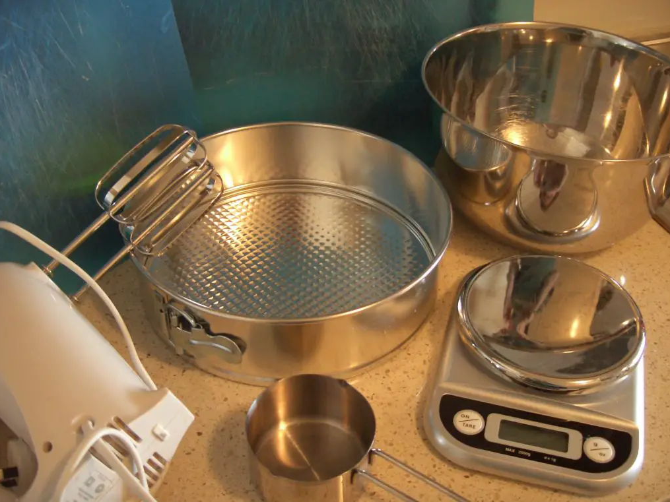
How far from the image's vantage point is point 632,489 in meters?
0.58

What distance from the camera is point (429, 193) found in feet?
2.67

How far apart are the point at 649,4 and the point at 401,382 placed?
811 millimetres

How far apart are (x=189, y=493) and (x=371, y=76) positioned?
0.57 meters

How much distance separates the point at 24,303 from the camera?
20.1 inches

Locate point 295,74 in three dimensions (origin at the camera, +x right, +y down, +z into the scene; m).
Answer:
(-0.05, -0.23, 0.87)

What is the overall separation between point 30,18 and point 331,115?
406 mm

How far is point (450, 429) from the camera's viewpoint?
610 mm

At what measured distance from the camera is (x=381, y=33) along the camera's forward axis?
2.82 feet

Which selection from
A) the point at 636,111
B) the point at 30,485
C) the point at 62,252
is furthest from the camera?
the point at 636,111

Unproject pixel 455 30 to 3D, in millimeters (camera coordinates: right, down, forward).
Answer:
(160, -295, 890)

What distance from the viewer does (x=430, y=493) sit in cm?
58

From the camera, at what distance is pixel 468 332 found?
2.23 ft

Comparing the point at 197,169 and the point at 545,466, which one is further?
the point at 197,169

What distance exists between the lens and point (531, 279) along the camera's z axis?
0.74 metres

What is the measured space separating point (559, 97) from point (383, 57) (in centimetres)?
26

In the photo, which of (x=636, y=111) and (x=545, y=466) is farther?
(x=636, y=111)

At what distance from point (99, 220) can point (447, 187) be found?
409mm

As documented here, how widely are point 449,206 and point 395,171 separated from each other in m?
0.14

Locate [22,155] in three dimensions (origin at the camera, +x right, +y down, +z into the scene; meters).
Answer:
(-0.32, -0.10, 0.68)

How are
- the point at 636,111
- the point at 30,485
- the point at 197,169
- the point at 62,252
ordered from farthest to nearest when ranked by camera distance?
the point at 636,111
the point at 197,169
the point at 62,252
the point at 30,485

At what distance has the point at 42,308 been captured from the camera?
1.70 feet

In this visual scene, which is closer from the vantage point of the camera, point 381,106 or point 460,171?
point 460,171
